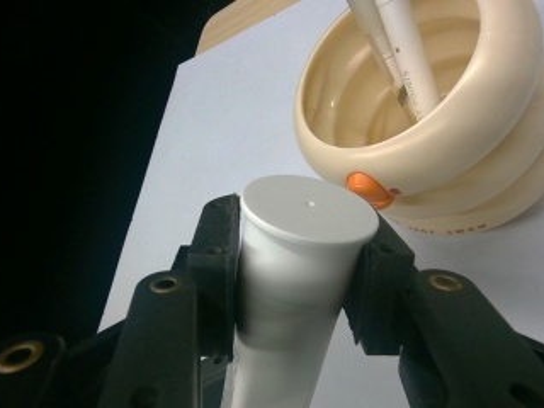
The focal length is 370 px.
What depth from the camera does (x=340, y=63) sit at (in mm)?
191

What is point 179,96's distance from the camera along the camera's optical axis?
506 mm

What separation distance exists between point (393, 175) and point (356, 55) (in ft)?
0.277

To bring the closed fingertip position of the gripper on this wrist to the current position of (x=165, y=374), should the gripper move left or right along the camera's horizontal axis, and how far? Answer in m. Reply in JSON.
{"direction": "left", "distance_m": 0.017}

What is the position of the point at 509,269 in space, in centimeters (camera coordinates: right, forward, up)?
(11.5, 18.5, -3.2)

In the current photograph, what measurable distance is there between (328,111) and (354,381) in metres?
0.156

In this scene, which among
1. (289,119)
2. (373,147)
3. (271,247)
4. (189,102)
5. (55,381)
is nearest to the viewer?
(55,381)

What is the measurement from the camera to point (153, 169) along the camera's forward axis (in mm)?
492

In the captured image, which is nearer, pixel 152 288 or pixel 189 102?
pixel 152 288

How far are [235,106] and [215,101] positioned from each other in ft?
0.154

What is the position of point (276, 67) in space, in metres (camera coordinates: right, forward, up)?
(0.004, 0.373, 0.138)

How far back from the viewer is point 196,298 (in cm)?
6.8

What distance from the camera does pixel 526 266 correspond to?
180mm

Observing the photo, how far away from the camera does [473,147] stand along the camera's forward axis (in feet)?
0.426

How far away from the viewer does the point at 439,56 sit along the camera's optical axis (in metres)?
0.197

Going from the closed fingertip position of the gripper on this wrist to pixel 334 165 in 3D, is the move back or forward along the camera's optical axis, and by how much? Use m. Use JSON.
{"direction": "forward", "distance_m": 0.043}

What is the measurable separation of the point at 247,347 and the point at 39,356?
0.047 meters

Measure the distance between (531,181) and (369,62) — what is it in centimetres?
9.5

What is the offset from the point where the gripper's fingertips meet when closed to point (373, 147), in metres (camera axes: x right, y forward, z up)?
(0.035, 0.029, 0.028)

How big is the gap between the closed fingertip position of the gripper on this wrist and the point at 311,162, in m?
0.065

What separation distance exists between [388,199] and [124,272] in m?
0.393

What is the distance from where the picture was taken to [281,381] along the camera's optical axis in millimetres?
93

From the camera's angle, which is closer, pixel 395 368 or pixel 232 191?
pixel 395 368

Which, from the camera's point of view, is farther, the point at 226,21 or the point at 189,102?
the point at 226,21

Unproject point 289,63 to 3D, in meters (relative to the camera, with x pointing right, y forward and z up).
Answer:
(0.017, 0.360, 0.137)

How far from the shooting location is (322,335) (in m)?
0.090

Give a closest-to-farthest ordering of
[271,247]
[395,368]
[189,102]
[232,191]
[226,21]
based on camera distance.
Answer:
[271,247] → [395,368] → [232,191] → [189,102] → [226,21]
